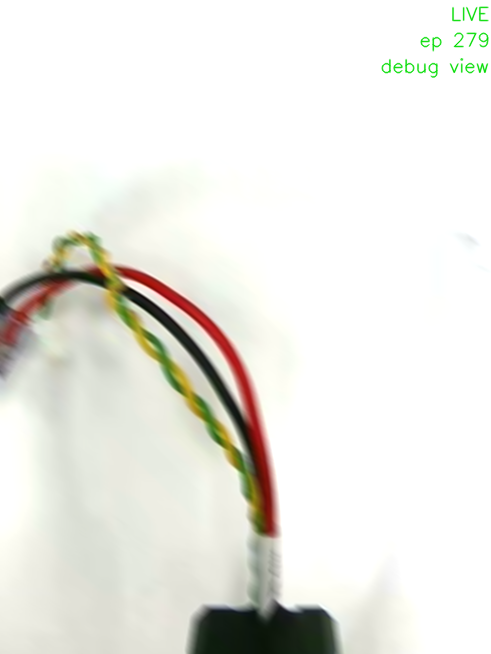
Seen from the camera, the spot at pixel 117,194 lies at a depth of 115 mm.
